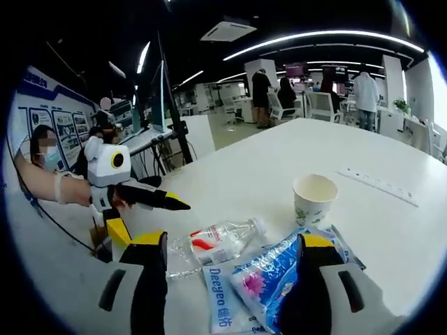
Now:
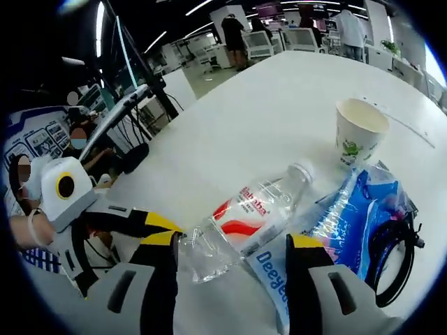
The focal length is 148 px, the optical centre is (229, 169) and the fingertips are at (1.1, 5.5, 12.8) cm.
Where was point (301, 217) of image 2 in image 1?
[249, 254]
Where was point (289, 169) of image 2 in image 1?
[248, 221]
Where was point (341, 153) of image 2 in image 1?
[294, 216]
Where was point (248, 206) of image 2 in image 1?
[211, 234]
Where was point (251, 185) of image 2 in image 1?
[217, 225]
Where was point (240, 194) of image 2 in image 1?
[210, 227]
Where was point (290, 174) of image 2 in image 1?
[248, 224]
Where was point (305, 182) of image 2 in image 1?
[255, 232]
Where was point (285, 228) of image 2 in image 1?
[235, 258]
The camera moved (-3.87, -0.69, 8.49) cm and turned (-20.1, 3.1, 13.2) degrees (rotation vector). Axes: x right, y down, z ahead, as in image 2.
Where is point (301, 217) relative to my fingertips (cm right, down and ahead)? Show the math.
Same point in image 1: (249, 254)
Lens distortion: significant, but it mostly cancels in the depth
Without the rotation = (249, 254) rotated by (20.1, -3.1, -13.2) degrees = (250, 190)
Disparity in x = 250 − 301 = -51 px
Pixels from centre = 250 − 229 = 21 px
Depth = (focal length × move right − pixels from centre × move ahead) ÷ disparity = (148 × (-3.87) − 21 × 8.49) ÷ (-51) = (-572.76 − 178.29) ÷ (-51) = -751.05 ÷ (-51) = 14.7 cm
Right of the camera ≈ 8.1 cm
Down from the camera ≈ 5.4 cm
Offset = (right, down, depth) − fingertips = (8.1, 5.4, 14.7) − (1.1, 5.5, 12.8) = (7.0, -0.1, 1.9) cm
Between the fingers? no
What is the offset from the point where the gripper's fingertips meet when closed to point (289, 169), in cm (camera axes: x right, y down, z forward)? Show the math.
Same point in image 1: (248, 221)
Lens distortion: small
Without the rotation = (248, 221) rotated by (20.1, -3.1, -13.2) degrees = (244, 163)
Disparity in x = 244 − 289 = -45 px
Pixels from centre = 244 − 229 = 15 px
Depth = (focal length × move right − pixels from centre × move ahead) ÷ disparity = (148 × (-3.87) − 15 × 8.49) ÷ (-45) = (-572.76 − 127.35) ÷ (-45) = -700.11 ÷ (-45) = 15.6 cm
Right of the camera ≈ 6.7 cm
Down from the camera ≈ 0.0 cm
Offset = (right, down, depth) − fingertips = (6.7, 0.0, 15.6) − (1.1, 5.5, 12.8) = (5.6, -5.5, 2.8) cm
Between the fingers? no
